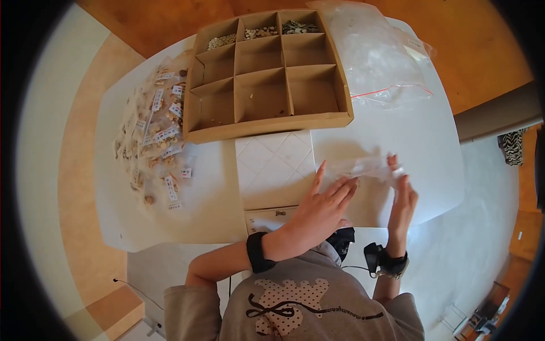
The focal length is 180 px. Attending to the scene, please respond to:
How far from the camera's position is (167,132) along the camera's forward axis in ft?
0.893

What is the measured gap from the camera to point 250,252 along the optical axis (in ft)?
0.731

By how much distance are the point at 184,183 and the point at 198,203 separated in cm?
4.8

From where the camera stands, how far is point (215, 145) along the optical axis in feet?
1.085

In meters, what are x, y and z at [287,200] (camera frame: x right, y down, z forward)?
(0.008, 0.050, 0.284)

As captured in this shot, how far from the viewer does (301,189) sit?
0.926 ft

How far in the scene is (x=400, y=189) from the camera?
230mm

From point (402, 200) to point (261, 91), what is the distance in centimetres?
31.8

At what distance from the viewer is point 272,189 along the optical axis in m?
0.285

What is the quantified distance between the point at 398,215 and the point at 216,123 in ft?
1.209

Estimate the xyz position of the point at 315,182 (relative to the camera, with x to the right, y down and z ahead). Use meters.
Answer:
(0.052, 0.019, 0.269)

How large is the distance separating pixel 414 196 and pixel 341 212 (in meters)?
0.131

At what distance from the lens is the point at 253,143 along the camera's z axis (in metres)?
0.291

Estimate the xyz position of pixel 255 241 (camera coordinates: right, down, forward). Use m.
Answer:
(-0.038, 0.102, 0.235)

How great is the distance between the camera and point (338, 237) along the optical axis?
0.460 meters

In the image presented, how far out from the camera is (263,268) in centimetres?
21.6

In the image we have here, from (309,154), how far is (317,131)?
6.1 centimetres

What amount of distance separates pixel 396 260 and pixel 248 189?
0.301 metres
